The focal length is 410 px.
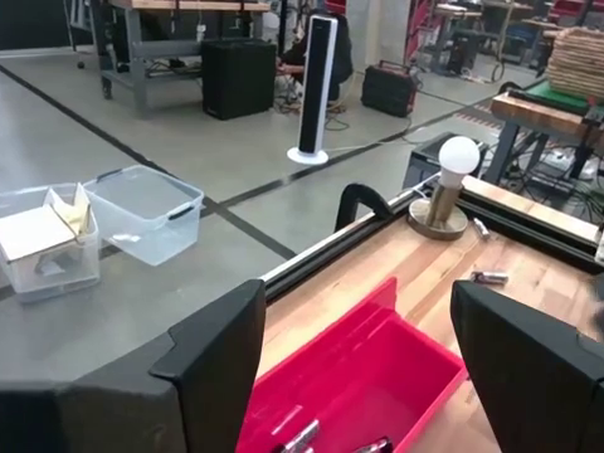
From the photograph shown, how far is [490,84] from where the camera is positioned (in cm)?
506.7

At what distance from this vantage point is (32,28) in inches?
168.87

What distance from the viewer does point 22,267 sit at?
1502 mm

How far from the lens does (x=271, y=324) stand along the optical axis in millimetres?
455

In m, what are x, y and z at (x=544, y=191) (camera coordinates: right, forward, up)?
(1.471, 2.378, 0.211)

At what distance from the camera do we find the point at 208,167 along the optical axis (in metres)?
2.72

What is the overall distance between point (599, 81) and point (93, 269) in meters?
2.22

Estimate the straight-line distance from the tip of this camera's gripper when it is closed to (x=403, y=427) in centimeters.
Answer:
30.6

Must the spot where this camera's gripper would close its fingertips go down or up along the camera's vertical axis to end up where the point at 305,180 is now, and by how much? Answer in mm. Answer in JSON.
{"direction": "up", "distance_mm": 323}

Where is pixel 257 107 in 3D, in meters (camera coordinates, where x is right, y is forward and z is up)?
(-0.392, 3.660, 1.056)

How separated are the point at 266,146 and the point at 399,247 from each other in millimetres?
2629

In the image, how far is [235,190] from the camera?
2508mm

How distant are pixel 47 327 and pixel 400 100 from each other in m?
3.45

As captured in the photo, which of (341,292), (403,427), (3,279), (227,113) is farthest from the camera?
(227,113)

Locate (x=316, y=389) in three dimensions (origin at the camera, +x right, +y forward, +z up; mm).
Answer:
(13, 344, -138)

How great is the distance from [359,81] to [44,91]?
10.277ft

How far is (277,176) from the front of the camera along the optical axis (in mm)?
2716

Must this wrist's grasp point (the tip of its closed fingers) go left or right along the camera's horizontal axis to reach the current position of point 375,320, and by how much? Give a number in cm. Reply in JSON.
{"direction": "right", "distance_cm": 5.4}

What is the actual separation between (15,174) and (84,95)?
1.53 m

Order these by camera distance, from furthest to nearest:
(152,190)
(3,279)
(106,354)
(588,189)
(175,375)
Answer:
1. (588,189)
2. (152,190)
3. (3,279)
4. (106,354)
5. (175,375)

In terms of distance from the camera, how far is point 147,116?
3386 millimetres

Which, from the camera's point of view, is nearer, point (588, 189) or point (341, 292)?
point (341, 292)

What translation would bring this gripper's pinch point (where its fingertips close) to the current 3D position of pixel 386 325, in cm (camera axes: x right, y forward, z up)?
(6.8, 29.4, -7.9)

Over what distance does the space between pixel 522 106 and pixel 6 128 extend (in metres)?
3.22

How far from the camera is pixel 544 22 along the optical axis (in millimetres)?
4272

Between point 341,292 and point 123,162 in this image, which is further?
point 123,162

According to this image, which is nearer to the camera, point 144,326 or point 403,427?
point 403,427
